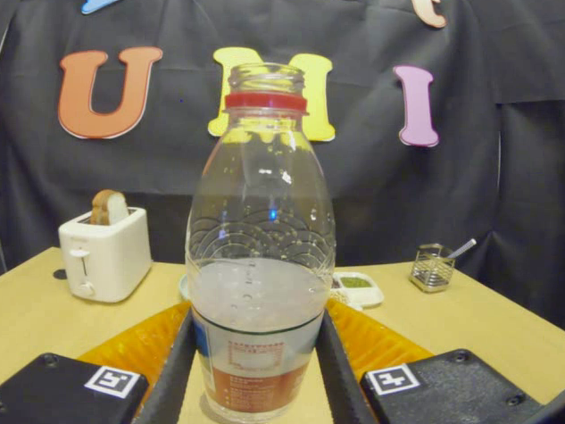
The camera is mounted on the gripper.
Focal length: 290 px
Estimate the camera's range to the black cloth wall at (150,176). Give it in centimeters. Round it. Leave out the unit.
67
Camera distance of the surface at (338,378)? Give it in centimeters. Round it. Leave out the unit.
9
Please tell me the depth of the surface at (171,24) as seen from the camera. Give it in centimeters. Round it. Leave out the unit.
61
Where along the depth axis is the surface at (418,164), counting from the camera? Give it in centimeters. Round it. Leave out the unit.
85
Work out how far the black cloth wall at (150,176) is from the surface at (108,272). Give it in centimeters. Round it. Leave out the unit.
34
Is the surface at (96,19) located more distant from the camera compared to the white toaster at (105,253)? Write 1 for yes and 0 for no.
1
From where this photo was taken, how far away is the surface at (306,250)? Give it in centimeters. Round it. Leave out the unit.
10
